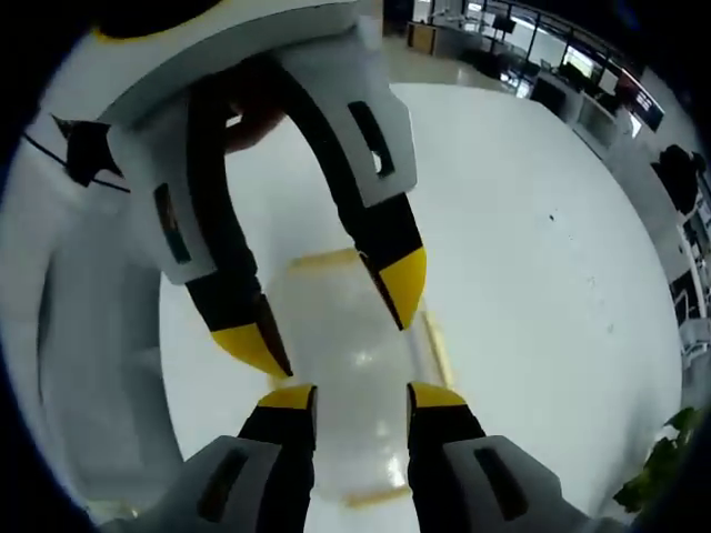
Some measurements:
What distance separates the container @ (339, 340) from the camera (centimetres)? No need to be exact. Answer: Roughly 22 cm.
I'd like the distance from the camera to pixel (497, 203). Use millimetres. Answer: Roughly 286 mm.
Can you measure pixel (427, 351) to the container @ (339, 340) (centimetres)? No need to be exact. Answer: Roughly 8 cm.
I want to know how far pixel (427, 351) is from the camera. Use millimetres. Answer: Roughly 210 mm.
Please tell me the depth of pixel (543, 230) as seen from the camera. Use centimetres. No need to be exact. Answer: Roughly 27 cm.
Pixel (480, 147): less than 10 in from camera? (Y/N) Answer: N.
